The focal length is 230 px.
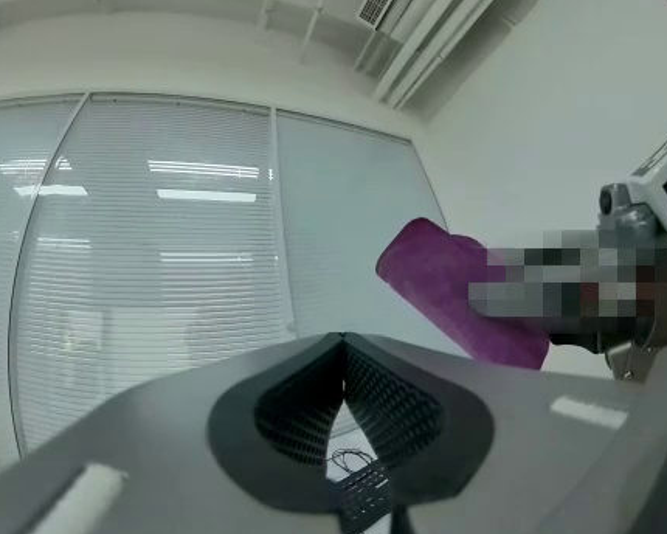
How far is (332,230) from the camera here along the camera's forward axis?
1103mm

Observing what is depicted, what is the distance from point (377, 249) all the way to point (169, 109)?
1.365 meters

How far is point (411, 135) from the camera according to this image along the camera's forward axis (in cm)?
165.1

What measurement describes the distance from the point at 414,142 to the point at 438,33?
892 mm

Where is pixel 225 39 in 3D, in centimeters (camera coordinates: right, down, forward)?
(-89.8, -176.0, 122.5)

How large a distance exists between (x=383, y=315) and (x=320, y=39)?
232.1 cm

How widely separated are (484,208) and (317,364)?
159.5 centimetres

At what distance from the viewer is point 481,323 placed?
15.8cm

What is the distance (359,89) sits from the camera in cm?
160.7

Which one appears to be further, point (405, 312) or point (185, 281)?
point (405, 312)

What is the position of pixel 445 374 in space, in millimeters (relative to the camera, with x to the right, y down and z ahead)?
(39, 40, 78)

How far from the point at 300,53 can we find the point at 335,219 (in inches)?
63.99

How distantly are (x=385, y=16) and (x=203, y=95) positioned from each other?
4.792 feet

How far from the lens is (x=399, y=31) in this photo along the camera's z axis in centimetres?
119.3

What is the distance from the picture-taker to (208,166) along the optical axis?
954mm

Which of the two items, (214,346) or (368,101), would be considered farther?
(368,101)

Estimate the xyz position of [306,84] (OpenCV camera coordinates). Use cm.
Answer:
(-21.0, -131.7, 137.5)

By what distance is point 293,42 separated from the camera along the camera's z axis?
1484mm

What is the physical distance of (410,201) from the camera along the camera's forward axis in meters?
1.395

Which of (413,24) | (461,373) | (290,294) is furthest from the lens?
(413,24)

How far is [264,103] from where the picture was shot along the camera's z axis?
1.160 meters

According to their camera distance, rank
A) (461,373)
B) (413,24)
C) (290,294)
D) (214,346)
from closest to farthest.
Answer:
1. (461,373)
2. (214,346)
3. (290,294)
4. (413,24)

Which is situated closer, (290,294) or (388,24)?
(290,294)
